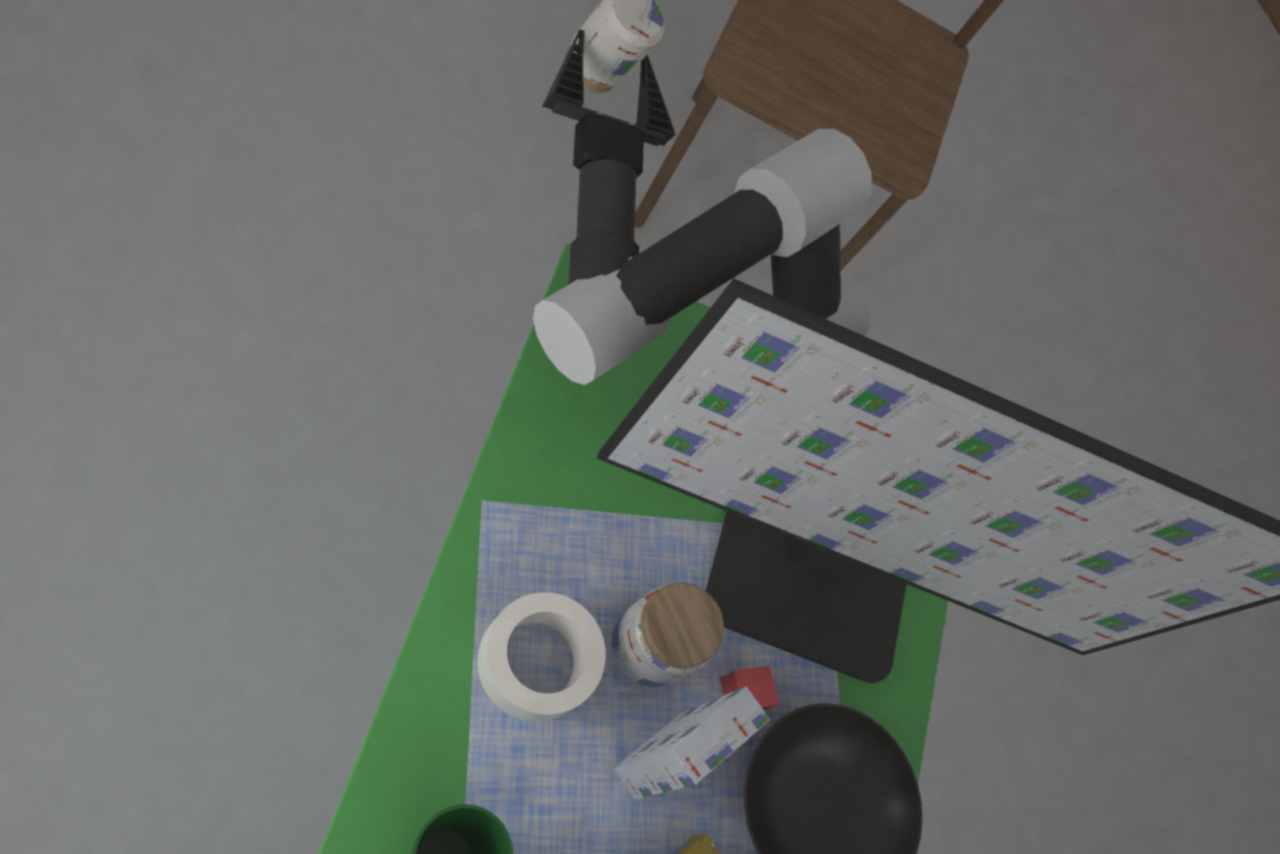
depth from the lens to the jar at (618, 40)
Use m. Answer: 1.016
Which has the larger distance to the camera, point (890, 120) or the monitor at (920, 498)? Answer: point (890, 120)
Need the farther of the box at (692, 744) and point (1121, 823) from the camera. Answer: point (1121, 823)
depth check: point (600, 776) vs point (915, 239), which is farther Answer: point (915, 239)
